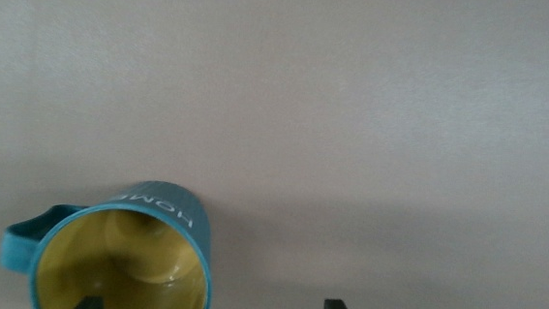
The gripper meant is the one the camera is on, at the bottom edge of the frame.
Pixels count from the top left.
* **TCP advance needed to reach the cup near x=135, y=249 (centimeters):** 10.1
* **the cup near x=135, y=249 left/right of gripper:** left
